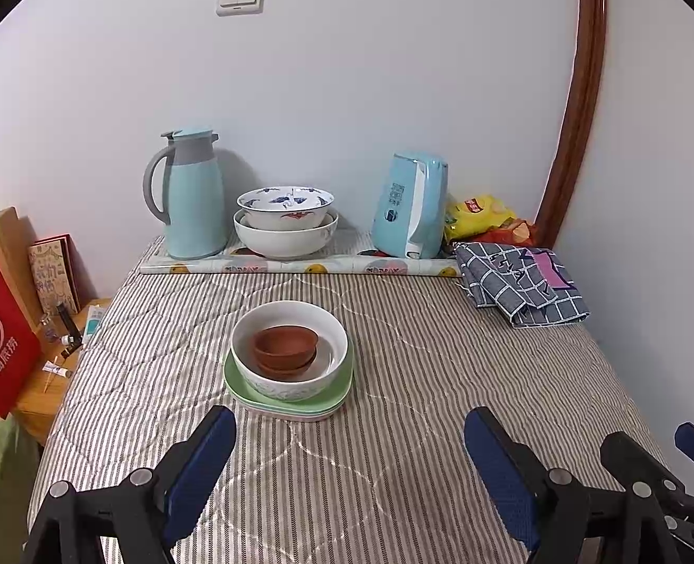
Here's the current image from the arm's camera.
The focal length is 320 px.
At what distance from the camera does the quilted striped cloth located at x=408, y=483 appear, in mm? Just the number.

274

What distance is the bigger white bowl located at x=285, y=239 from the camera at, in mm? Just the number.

526

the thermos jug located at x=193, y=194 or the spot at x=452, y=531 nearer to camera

spot at x=452, y=531

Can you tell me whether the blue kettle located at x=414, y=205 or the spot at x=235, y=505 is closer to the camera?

spot at x=235, y=505

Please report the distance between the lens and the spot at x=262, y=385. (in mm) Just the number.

287

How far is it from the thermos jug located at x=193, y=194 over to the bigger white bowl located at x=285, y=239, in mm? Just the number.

192

